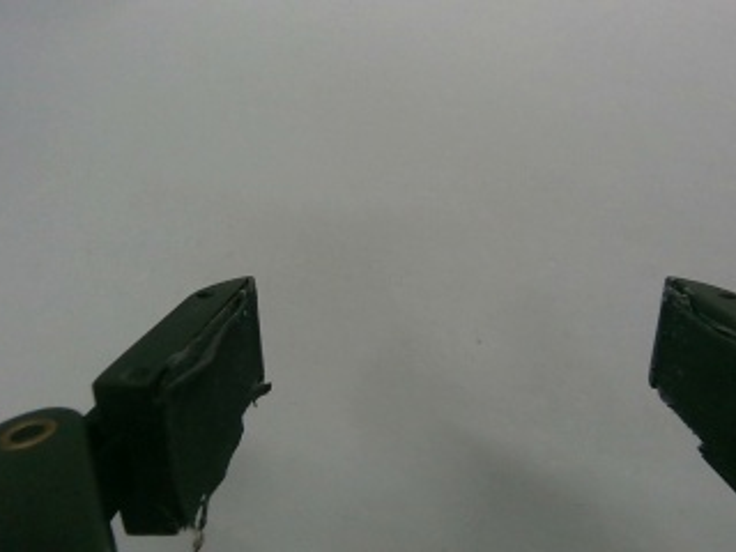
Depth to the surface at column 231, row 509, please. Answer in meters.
The camera is 0.124 m from the surface at column 231, row 509.
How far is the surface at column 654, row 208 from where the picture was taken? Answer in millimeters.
Roughly 189 mm from the viewpoint.
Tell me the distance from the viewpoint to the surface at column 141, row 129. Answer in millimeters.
The camera is 201 mm from the surface at column 141, row 129.
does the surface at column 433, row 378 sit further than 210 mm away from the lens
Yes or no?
No
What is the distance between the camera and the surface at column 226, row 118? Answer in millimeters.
Approximately 207 mm.
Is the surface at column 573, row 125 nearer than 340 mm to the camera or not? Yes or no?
Yes
